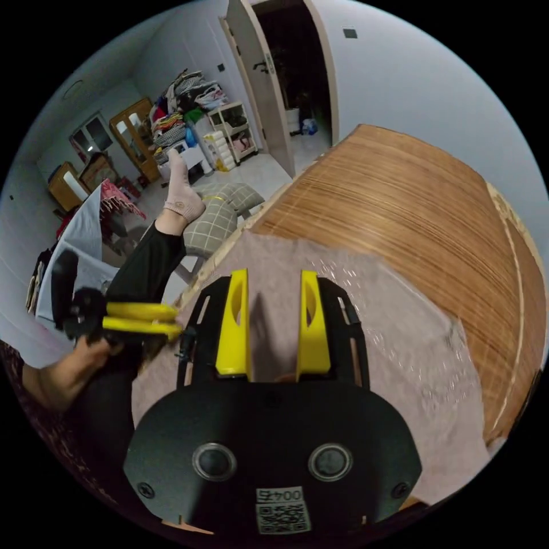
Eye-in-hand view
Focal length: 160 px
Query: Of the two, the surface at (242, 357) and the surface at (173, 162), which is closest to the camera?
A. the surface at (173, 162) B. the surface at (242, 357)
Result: B
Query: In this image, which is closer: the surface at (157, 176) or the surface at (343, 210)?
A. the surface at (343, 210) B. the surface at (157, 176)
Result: A
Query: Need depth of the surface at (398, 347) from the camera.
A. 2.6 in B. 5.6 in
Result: B
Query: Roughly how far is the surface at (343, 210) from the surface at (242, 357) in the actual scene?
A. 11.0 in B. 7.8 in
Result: A
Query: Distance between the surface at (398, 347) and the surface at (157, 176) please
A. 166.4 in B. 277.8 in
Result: A
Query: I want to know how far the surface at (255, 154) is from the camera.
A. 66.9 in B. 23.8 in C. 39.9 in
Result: A
